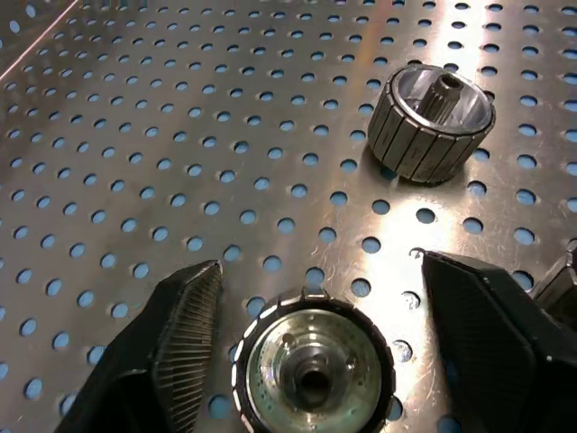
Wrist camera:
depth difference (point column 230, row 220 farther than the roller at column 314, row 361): 4.9 centimeters
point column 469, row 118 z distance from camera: 11.8 centimeters
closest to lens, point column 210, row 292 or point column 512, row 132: Point column 210, row 292
